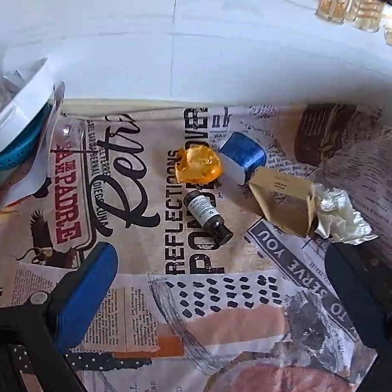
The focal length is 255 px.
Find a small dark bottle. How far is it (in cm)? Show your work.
Location: (208, 215)
Edge pixels: (189, 192), (228, 241)
Apparent size = sqrt((228 - 189)**2 + (241 - 192)**2) = 63 px
Actual size ~ 7.7 cm
Distance from the camera = focal length * actual size / apparent size = 255 * 7.7 / 63 = 31.2 cm
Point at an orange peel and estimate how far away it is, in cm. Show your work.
Location: (198, 166)
Edge pixels: (174, 164), (221, 164)
Apparent size = 221 - 174 = 47 px
Actual size ~ 6.3 cm
Distance from the camera = focal length * actual size / apparent size = 255 * 6.3 / 47 = 34.2 cm
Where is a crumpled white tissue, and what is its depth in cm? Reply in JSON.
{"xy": [342, 215], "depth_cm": 29.4}
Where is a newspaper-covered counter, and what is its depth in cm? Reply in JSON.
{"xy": [146, 304], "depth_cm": 22.9}
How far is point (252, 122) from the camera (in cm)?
41.4
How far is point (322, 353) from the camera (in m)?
0.208
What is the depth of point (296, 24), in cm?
30.9
